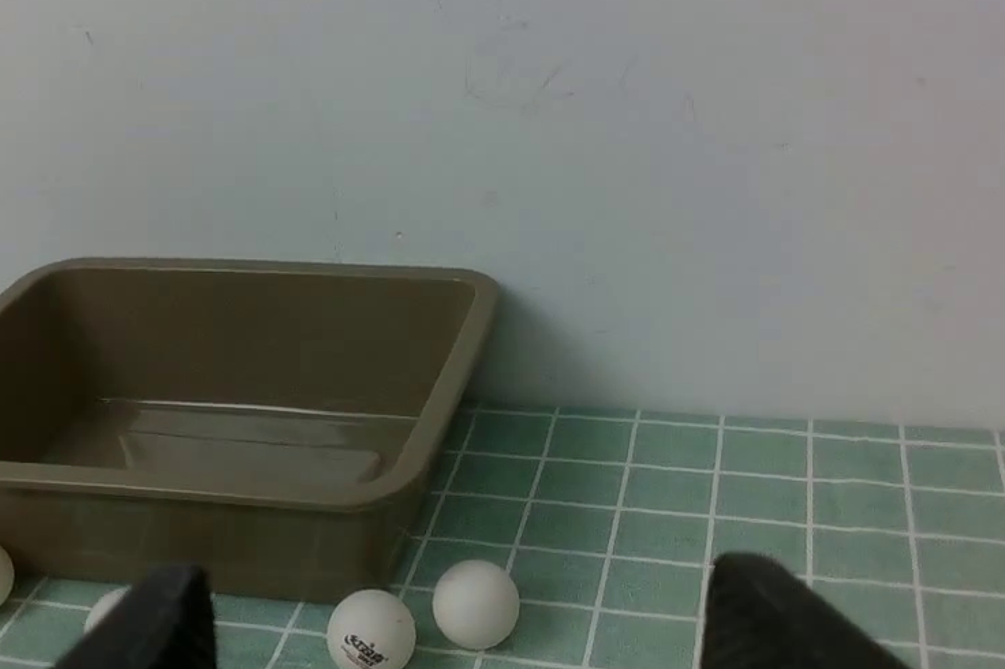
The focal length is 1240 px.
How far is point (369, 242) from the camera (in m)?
0.74
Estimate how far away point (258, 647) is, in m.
0.60
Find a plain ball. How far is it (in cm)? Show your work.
Position in the image: (475, 602)
Edges: (476, 560), (476, 649)
Span in pixels = 649 - 560 = 89 px
True span ≈ 4.0 cm
Depth = focal length × true span / span in pixels = 1240 × 4.0 / 89 = 55.7 cm
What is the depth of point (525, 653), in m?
0.58
